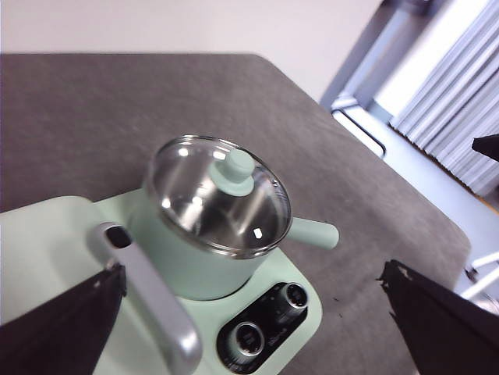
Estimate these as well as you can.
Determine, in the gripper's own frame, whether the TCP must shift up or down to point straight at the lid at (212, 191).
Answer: Down
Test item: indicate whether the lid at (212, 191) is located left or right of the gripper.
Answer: Left
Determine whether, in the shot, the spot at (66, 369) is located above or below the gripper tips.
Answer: Below
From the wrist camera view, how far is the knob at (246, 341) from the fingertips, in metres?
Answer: 0.243 m
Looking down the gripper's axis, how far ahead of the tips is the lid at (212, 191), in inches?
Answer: 8.6 in
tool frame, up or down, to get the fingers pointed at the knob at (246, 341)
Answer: Down
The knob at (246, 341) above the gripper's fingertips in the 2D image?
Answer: No
